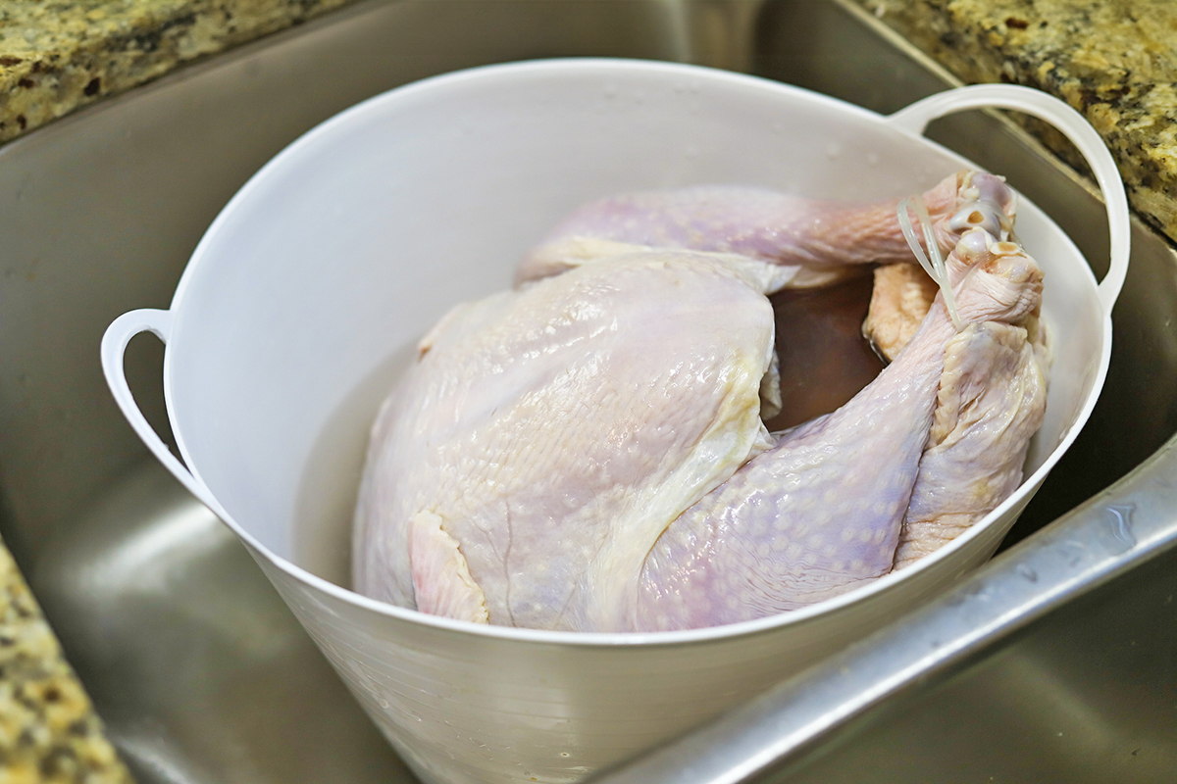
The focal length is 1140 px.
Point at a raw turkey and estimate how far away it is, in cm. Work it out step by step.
Location: (673, 407)
Edge pixels: (358, 514), (1036, 322)
Apparent span = sqrt((1036 - 358)^2 + (514 - 322)^2) = 705 px
Real span: about 34.1 cm
Depth = focal length * real span / apparent span = 1140 * 34.1 / 705 = 55.1 cm
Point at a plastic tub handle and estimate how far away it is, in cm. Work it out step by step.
Location: (1067, 129)
Edge pixels: (959, 87), (1129, 223)
Apparent span = sqrt((1129 - 959)^2 + (223 - 87)^2) = 218 px
Real span: about 11.1 cm
Depth = focal length * real span / apparent span = 1140 * 11.1 / 218 = 58.0 cm
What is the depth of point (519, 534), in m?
0.551
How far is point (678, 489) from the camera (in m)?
0.536
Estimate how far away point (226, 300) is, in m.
0.623
